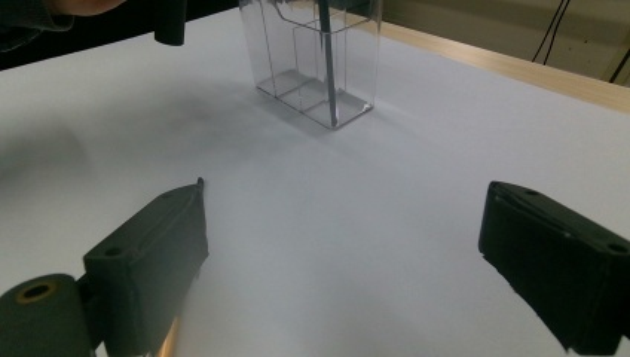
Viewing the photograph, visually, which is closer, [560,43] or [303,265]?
[303,265]

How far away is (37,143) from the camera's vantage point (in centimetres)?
30.4

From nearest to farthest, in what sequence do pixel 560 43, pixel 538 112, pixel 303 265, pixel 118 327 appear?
pixel 118 327 < pixel 303 265 < pixel 538 112 < pixel 560 43

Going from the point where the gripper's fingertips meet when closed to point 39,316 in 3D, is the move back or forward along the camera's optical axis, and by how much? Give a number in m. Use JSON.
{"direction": "back", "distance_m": 0.062}

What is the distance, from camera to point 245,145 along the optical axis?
0.280 metres

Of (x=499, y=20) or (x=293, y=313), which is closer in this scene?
(x=293, y=313)

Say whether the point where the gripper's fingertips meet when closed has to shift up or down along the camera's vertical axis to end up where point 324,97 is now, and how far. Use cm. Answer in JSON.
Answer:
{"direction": "up", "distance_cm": 7.4}

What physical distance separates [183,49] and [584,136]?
46.7 cm

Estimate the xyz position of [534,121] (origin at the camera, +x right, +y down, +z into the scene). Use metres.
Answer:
(0.193, -0.050, 0.281)

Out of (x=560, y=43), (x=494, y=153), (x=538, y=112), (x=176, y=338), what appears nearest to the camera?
(x=176, y=338)

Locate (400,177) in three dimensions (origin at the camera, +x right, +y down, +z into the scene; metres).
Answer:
(0.064, 0.000, 0.241)

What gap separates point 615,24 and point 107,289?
1.508 m

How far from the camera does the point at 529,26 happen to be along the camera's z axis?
117.6 cm

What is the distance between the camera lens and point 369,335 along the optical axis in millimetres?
160

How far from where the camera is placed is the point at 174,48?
456mm

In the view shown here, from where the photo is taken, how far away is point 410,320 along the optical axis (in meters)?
0.164

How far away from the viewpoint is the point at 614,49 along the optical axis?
3.549 ft

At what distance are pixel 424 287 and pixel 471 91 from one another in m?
0.229

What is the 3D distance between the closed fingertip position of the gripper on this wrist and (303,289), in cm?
8.9

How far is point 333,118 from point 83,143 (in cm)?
23.3

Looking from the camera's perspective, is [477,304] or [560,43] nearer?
[477,304]

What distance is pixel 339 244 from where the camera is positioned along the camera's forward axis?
0.200 m

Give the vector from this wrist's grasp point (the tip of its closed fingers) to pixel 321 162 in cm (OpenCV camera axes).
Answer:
(-0.3, -1.8, 14.6)

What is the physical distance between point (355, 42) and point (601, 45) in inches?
51.80

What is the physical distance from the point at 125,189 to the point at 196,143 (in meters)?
0.069

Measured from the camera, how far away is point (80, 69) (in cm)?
42.2

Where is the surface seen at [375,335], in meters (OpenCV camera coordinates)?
(0.030, 0.078, 0.160)
